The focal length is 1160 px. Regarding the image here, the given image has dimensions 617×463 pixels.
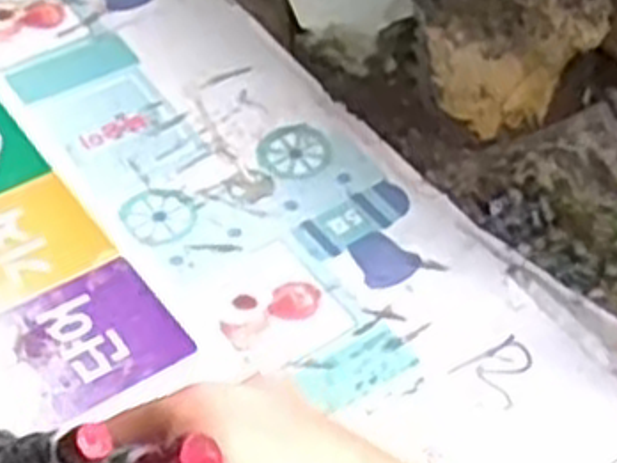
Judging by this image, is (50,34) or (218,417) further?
(50,34)

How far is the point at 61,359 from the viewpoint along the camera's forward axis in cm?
54.3

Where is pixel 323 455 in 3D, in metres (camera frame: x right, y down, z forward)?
(0.005, 0.067, 0.349)

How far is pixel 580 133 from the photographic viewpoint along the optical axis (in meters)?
0.636

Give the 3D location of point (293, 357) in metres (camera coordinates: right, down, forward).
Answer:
(-0.007, 0.059, 0.549)

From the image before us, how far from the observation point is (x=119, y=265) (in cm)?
58.3

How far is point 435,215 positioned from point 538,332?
8.8 centimetres

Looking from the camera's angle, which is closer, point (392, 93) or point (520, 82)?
point (520, 82)

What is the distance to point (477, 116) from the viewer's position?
62.4cm

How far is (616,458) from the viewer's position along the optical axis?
512 mm

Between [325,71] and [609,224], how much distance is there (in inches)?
7.46

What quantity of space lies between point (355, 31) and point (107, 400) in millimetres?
279

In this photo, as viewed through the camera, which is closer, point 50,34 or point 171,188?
point 171,188

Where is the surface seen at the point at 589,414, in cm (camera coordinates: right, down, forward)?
(12.8, 8.3, 52.1)

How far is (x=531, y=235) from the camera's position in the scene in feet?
1.979

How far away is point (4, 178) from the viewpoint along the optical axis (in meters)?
0.632

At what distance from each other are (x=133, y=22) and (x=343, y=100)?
0.461ft

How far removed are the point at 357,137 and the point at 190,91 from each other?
10.2cm

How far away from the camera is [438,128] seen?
643 mm

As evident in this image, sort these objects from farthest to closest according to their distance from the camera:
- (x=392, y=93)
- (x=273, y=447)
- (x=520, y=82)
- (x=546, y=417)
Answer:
(x=392, y=93)
(x=520, y=82)
(x=546, y=417)
(x=273, y=447)

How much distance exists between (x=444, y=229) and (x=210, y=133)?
146 mm

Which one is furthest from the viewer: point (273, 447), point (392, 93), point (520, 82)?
point (392, 93)

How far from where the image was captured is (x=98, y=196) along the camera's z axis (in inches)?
24.16
